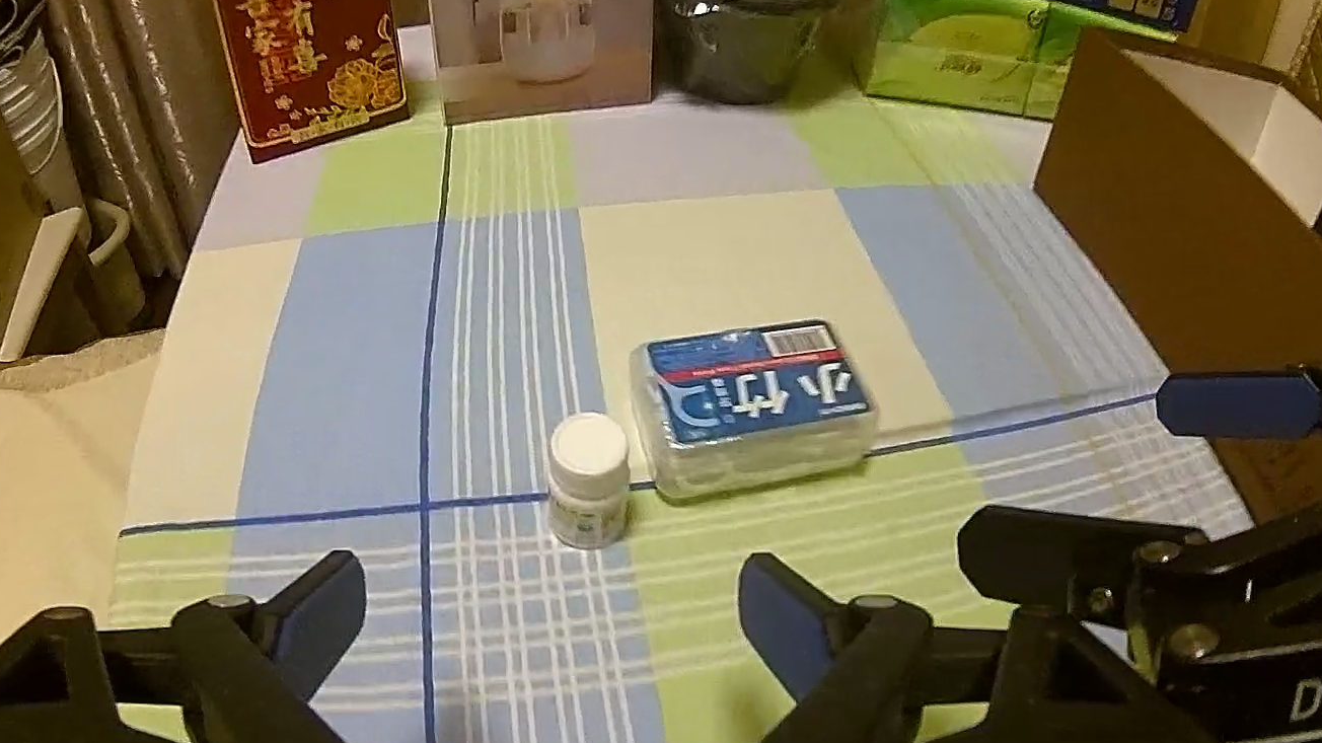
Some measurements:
**which is longer irl, the blue label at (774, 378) or the small white pill bottle**
blue label

**What should the robot do to move the blue label at (774, 378) to where the small white pill bottle at (588, 473) is? Give the distances along the camera's left/right, up/down and forward/back. Report lengths in cm. Roughly is fine. Positive means left and down and forward.**
(7, 3, -4)

